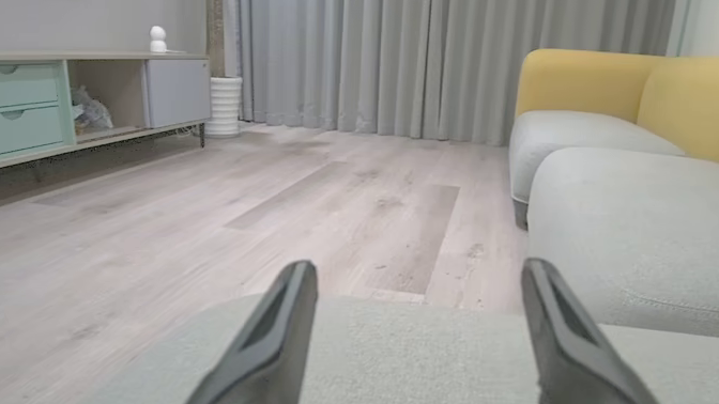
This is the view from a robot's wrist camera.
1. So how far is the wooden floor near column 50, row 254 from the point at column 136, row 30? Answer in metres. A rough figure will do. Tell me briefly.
Best guess: 1.8 m.
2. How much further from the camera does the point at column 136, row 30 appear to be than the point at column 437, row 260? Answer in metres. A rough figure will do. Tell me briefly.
1.4 m behind.
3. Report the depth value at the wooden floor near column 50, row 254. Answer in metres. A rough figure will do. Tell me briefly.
Looks like 1.5 m.
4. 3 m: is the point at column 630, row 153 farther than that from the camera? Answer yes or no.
no
